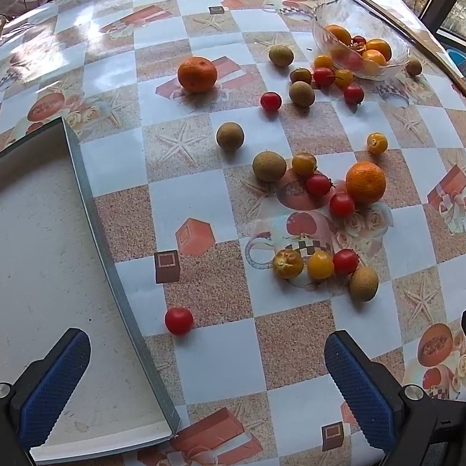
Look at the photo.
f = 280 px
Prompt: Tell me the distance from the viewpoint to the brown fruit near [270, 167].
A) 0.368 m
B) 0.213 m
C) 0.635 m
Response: B

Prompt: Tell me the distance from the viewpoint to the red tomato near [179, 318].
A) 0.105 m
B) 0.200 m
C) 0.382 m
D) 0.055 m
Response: B

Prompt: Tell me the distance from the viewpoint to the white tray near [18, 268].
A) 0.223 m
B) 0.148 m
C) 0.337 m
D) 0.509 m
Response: A

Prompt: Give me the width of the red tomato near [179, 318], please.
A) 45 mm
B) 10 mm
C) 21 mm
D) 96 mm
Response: C

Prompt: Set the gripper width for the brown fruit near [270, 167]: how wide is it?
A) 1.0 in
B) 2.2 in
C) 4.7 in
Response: A

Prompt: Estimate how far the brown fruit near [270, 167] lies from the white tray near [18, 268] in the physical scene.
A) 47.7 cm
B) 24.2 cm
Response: B

